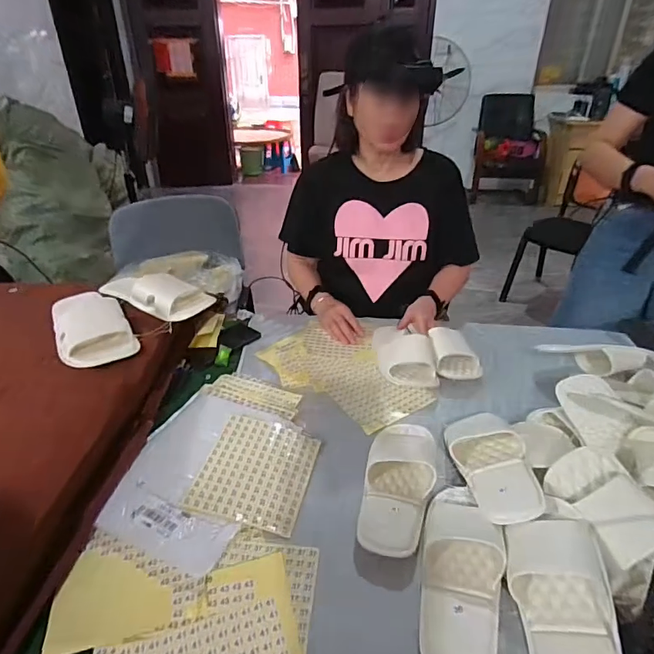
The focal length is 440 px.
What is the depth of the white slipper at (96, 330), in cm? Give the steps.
Edge pixels: (55, 343), (140, 343)
True size parallel to the image plane ≈ 15.5 cm
Size in pixels = 140 - 55 = 85 px
Distance from the camera = focal length * true size / size in pixels = 440 * 15.5 / 85 = 80.2 cm
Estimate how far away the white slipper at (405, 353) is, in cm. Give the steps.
Edge pixels: (375, 356), (434, 356)
True size parallel to the image plane ≈ 12.3 cm
Size in pixels = 434 - 375 = 59 px
Distance from the camera = focal length * true size / size in pixels = 440 * 12.3 / 59 = 91.7 cm
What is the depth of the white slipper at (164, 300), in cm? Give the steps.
Edge pixels: (98, 289), (216, 300)
True size parallel to the image plane ≈ 24.3 cm
Size in pixels = sqrt((216 - 98)^2 + (300 - 289)^2) = 119 px
Distance from the camera = focal length * true size / size in pixels = 440 * 24.3 / 119 = 89.8 cm
